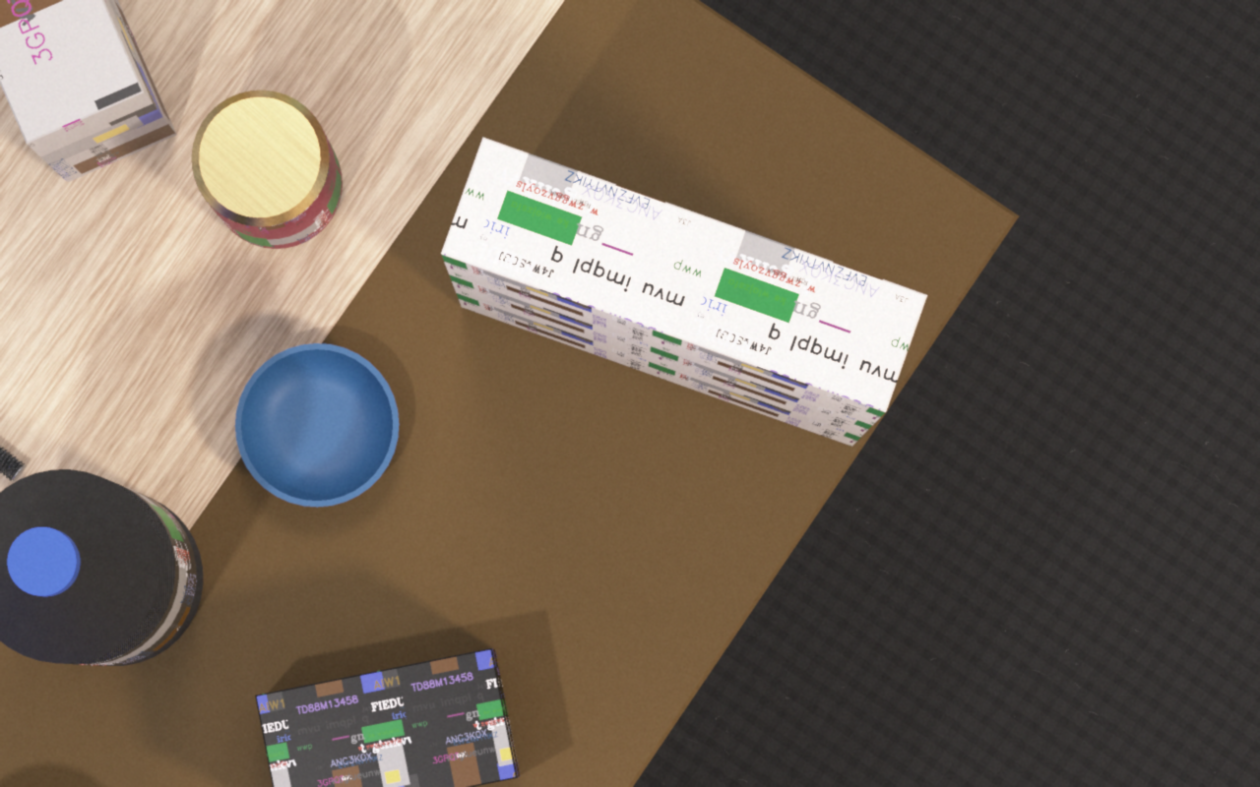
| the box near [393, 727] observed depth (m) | 2.31 |
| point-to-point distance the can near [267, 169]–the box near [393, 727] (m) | 0.28 |
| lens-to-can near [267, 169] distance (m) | 2.27 |
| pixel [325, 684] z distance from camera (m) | 2.31 |
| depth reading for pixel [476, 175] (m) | 2.10 |
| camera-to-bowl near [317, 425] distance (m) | 2.38 |
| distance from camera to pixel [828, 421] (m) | 2.28 |
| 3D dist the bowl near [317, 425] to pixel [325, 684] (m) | 0.15 |
